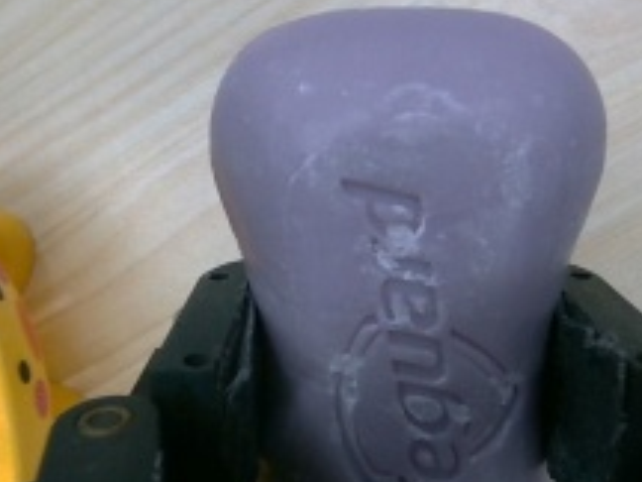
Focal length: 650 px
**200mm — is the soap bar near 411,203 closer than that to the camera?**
Yes

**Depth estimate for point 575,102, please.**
~66mm

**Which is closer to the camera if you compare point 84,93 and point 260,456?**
Point 260,456

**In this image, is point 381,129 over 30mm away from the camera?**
Yes

